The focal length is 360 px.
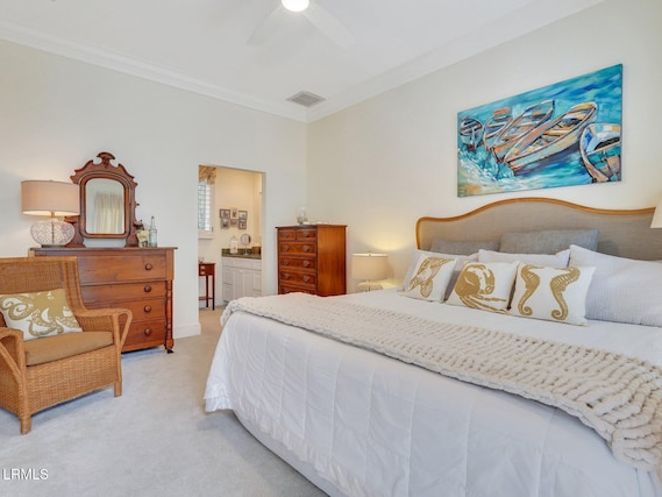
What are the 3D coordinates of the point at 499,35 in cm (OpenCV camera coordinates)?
(138, -175, 293)

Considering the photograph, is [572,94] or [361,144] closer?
[572,94]

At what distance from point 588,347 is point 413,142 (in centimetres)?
270

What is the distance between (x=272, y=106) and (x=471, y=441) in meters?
4.46

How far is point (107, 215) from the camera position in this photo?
3441 millimetres

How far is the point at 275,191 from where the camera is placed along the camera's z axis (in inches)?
185

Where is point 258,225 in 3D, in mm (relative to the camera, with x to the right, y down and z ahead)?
(-1310, -423, 6438)

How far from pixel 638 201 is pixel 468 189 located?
3.81ft

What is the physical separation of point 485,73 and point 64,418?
400 cm

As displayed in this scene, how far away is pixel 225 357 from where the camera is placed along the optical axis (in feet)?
6.87

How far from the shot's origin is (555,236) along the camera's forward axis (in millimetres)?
2472

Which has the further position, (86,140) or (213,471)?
(86,140)

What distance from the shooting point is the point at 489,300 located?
7.04ft

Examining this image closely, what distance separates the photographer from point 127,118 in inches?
140

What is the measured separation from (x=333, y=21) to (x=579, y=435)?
249cm

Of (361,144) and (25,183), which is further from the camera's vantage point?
(361,144)

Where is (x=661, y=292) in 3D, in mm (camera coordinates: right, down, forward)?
(1650, 221, 1789)

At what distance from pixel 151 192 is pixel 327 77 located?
2.25 m

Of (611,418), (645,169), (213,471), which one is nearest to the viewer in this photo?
(611,418)

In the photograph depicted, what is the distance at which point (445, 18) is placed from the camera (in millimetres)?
2834

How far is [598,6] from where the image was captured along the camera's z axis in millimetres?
2455

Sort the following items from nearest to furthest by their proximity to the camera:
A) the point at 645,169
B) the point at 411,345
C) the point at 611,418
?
the point at 611,418 < the point at 411,345 < the point at 645,169

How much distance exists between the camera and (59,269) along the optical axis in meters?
2.61
